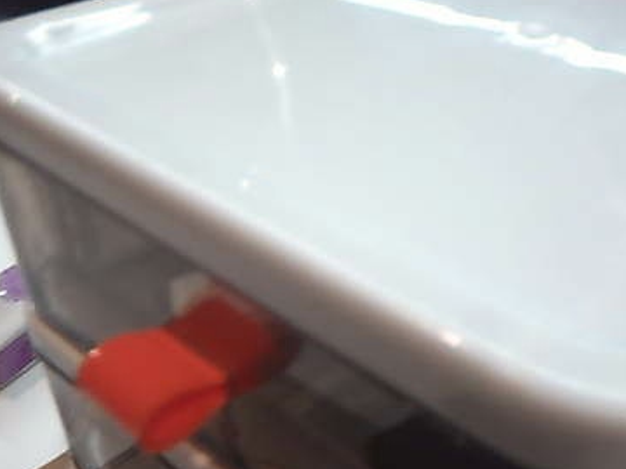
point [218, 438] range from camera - 0.12 m.
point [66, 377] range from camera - 0.16 m.
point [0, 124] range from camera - 0.12 m.
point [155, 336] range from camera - 0.11 m.
